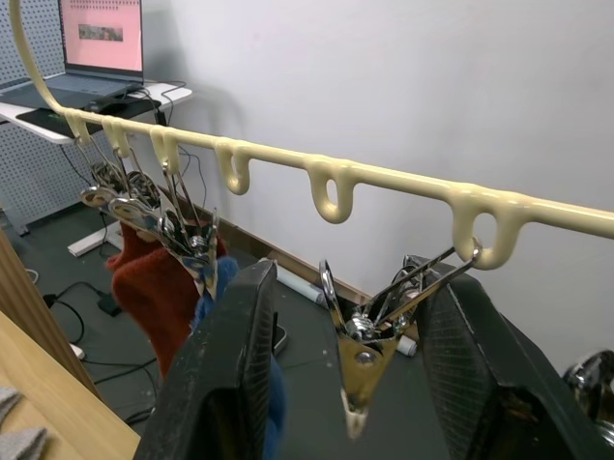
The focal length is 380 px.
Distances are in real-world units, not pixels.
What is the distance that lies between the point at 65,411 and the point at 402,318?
0.34 metres

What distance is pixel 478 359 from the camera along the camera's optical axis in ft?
0.21

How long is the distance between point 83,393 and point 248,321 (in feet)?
1.13

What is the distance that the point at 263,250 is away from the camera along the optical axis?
1467mm

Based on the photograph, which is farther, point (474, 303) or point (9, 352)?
point (9, 352)

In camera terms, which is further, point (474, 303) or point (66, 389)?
point (66, 389)

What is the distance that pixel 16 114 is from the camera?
104.6cm

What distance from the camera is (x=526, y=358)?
2.47 inches

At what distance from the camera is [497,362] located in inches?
2.43

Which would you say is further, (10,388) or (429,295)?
(10,388)

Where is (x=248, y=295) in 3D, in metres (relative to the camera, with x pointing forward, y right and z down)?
(0.078, -0.012, 0.014)

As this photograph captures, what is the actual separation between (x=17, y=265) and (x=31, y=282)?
0.03 meters

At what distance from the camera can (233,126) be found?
1248 millimetres

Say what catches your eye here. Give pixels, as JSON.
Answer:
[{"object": "free clip", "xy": [365, 361]}]

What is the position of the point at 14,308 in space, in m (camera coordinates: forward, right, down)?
(0.455, -0.357, 0.096)

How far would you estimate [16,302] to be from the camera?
17.99 inches

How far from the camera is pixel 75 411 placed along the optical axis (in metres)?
0.32

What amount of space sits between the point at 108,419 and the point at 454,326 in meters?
0.34
